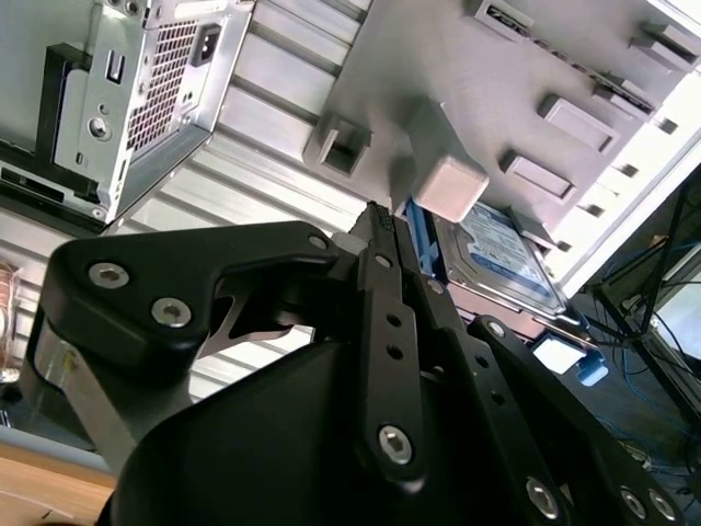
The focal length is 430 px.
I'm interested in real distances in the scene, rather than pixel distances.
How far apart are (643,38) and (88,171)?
13.39 inches

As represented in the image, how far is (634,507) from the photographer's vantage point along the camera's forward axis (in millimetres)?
73

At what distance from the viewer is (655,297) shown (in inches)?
42.04

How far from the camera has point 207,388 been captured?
1.625 ft

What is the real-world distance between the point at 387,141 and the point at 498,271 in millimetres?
140

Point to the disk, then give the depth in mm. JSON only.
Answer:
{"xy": [497, 256], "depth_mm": 273}

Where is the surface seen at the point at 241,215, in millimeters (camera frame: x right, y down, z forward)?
(-95, -40, 382)

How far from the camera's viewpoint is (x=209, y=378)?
0.488 meters

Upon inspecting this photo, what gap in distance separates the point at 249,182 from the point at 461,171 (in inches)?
8.46

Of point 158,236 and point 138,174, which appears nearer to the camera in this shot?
point 158,236

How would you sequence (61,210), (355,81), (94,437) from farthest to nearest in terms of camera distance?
(355,81) > (61,210) > (94,437)

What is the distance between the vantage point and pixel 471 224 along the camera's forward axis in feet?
0.981

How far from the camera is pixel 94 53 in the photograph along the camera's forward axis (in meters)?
0.158

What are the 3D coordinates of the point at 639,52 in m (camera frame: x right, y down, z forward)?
(0.198, -0.143, 0.293)

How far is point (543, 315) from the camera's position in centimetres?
23.9

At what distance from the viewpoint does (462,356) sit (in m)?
0.092

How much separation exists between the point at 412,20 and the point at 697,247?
109.6 centimetres
